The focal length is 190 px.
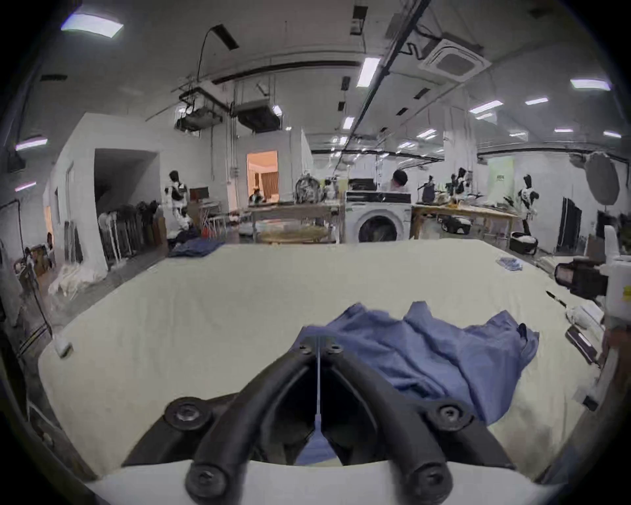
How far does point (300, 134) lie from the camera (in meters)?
5.650

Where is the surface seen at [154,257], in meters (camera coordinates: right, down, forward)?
(-3.099, 0.084, 2.736)

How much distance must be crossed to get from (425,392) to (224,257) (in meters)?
0.893

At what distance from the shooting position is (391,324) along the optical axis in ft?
1.133

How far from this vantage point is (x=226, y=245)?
1.047 metres

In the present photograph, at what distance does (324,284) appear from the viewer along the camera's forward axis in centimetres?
59.0

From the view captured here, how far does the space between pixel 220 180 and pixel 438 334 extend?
6633 millimetres

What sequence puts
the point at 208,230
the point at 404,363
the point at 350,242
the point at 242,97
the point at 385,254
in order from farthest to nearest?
1. the point at 242,97
2. the point at 208,230
3. the point at 350,242
4. the point at 385,254
5. the point at 404,363

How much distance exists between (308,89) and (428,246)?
8.197m

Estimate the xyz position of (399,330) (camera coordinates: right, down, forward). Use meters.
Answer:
(0.166, 0.153, 0.326)

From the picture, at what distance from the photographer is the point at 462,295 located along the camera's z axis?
1.497 feet

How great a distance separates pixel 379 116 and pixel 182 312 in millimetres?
9958

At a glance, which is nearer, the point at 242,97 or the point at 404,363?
the point at 404,363

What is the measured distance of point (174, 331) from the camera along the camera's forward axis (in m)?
0.339

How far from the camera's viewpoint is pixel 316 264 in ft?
2.480

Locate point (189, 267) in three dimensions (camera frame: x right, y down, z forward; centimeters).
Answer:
(-55.4, 6.5, 70.2)

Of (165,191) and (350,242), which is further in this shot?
(165,191)

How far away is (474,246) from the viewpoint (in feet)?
2.973

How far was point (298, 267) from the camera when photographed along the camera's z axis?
72.8cm

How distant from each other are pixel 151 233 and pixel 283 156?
15.626ft

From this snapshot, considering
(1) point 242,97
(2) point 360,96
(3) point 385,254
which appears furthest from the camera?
(2) point 360,96

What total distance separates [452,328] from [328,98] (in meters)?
9.482
